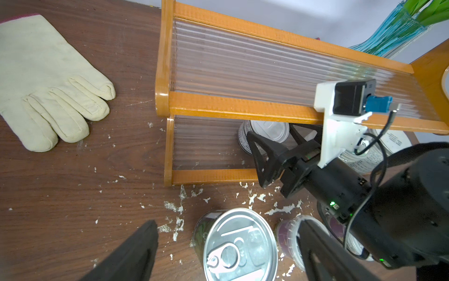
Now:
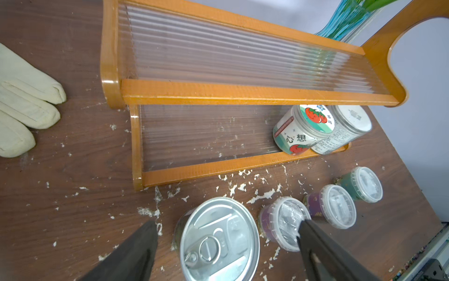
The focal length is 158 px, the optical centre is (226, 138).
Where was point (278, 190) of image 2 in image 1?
[298, 206]
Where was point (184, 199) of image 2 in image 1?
[206, 200]
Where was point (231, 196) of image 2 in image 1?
[250, 204]
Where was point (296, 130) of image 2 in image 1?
hidden
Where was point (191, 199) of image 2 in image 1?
[212, 201]
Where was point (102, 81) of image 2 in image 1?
[156, 93]
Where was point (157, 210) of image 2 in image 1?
[181, 206]
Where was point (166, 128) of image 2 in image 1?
[195, 131]
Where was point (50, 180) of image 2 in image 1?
[97, 166]
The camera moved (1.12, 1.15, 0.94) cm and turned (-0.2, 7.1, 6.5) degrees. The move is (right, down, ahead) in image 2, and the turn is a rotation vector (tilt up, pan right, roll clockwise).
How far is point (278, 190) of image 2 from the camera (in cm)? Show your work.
Same point in image 1: (298, 206)
Lens distortion: small
Without the rotation = (298, 206) rotated by (0.2, -7.1, -6.5) degrees = (282, 195)
Disparity in y = 195 − 190 = 5 px, too small to triangulate
Depth by eye ≈ 32.2 cm
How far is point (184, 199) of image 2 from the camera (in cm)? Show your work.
Same point in image 1: (206, 200)
Lens distortion: small
Without the rotation = (206, 200) rotated by (0.2, -7.1, -6.5) degrees = (193, 204)
Disparity in x = 193 − 184 = 9 px, too small to triangulate
Depth by eye ≈ 25.5 cm
